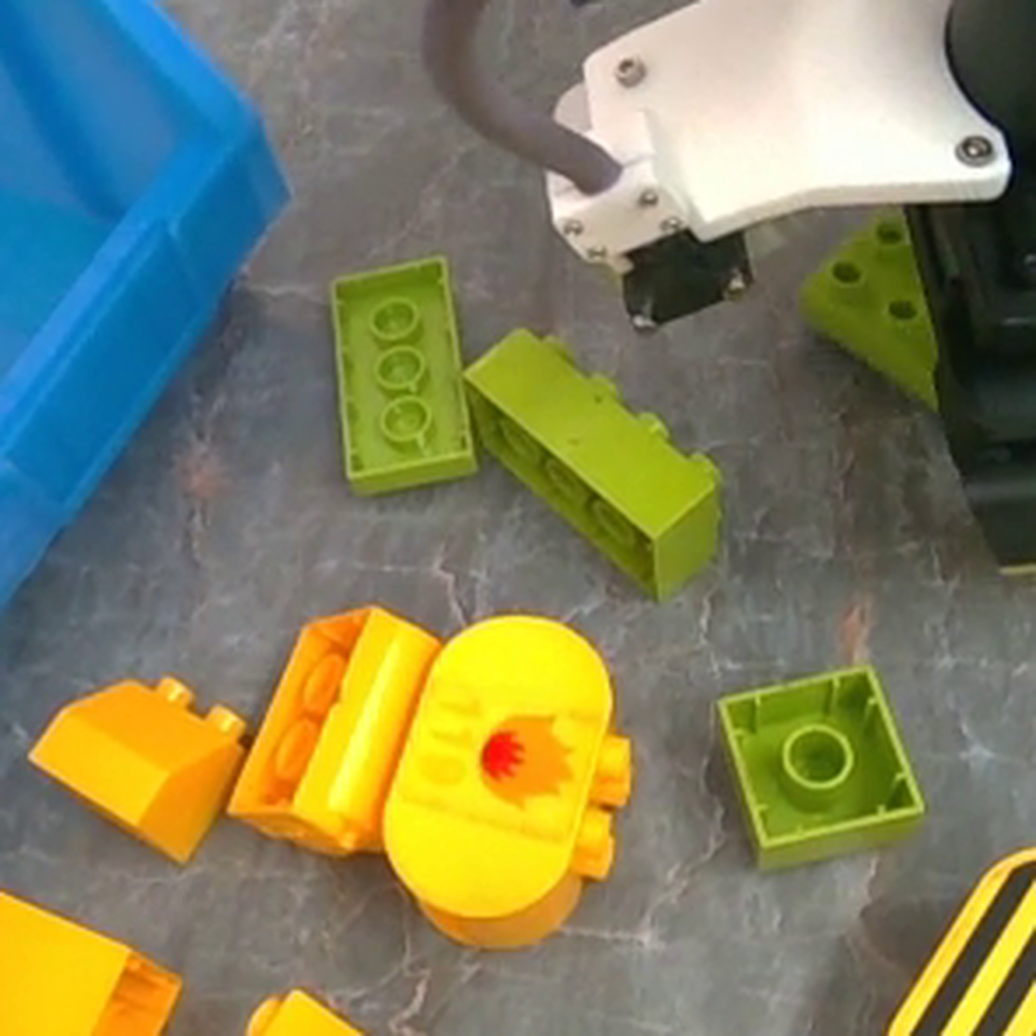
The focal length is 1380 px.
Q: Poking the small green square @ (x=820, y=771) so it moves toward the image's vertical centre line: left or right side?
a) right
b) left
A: a
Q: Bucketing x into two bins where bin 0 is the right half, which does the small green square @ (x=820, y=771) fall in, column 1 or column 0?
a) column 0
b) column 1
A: a
